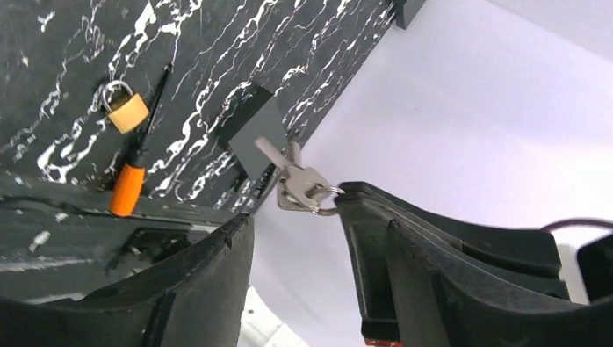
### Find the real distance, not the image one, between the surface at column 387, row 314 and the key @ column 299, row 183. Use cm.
8.5

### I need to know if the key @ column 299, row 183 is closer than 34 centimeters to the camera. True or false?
True

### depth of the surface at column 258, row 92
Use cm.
57.5

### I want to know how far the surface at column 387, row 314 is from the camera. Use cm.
19.4

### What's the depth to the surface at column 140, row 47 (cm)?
37.1

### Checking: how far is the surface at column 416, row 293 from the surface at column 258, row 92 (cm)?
51.2

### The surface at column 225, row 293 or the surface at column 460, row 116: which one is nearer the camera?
surface at column 225, row 293

